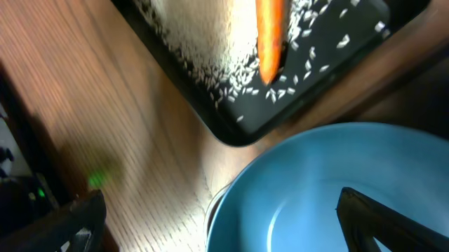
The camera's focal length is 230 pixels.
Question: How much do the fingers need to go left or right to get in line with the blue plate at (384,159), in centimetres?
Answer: Right by 11.6 centimetres

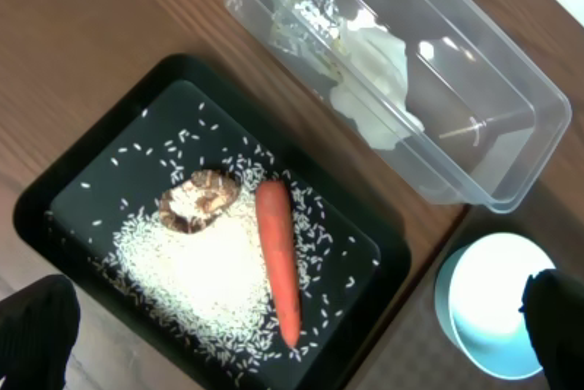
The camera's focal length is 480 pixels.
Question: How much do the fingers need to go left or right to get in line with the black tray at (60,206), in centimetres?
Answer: Left by 19.0 centimetres

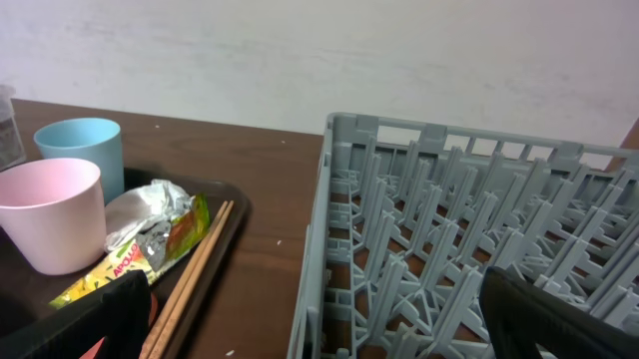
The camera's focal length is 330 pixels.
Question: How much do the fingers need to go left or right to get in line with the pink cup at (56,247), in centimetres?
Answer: Left by 20.8 centimetres

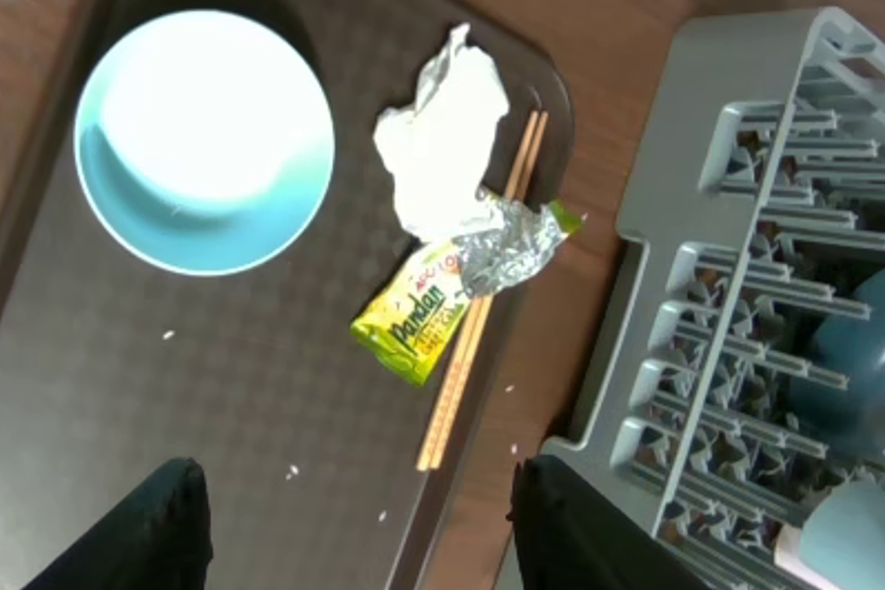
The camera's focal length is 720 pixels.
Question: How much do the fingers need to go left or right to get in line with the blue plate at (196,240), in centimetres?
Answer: Left by 8.3 centimetres

